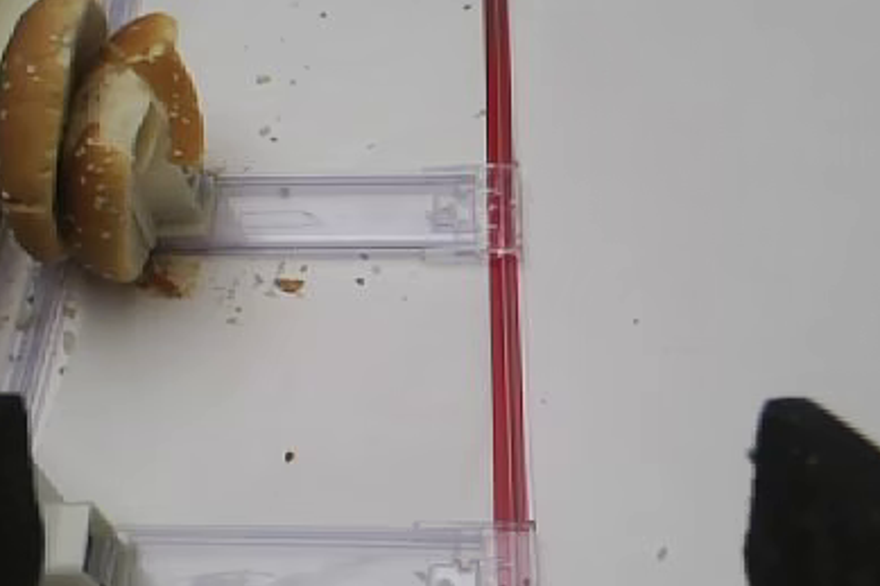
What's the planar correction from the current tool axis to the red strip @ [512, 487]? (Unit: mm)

Move 38 millimetres right and 143 millimetres down.

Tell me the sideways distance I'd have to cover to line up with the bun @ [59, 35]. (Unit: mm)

Roughly 101 millimetres left.

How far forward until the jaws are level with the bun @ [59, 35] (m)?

0.233 metres or so.

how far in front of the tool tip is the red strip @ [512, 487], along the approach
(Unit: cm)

Roughly 18.6 centimetres.

